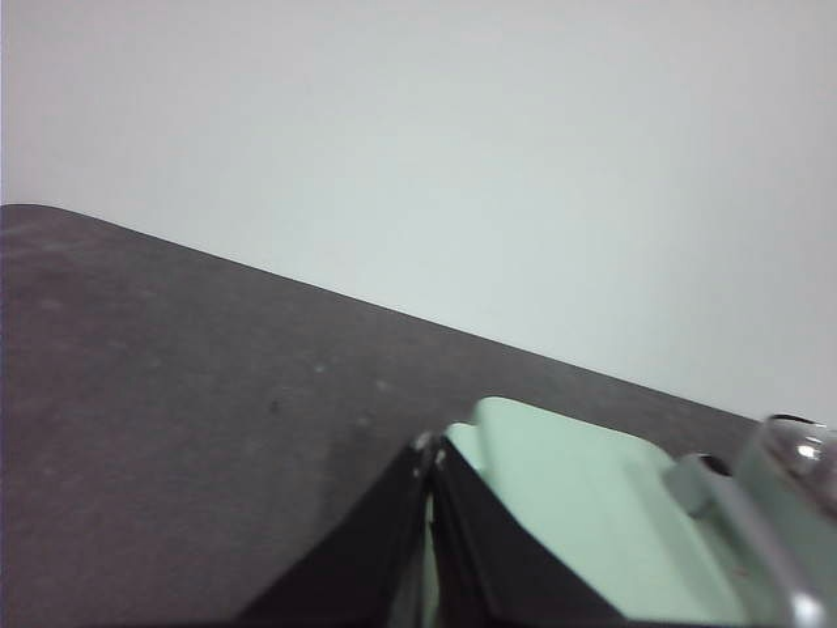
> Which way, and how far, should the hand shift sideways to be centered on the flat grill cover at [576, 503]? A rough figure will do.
right: 88mm
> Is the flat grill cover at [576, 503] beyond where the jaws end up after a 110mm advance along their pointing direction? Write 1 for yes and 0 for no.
1
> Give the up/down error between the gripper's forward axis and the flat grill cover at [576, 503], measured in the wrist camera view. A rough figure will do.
down: 162mm
